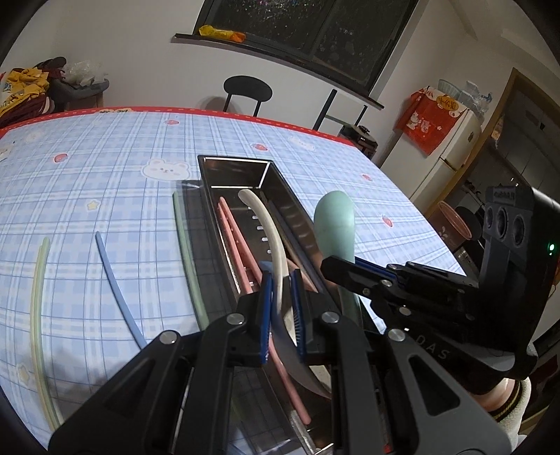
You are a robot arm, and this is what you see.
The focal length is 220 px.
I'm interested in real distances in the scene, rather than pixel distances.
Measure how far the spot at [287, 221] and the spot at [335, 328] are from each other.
0.168 m
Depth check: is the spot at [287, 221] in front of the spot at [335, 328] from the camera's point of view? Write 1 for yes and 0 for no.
0
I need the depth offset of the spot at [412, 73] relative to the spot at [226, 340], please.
1.164 m
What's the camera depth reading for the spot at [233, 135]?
0.381 m
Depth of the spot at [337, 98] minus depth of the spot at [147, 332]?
1.181 m
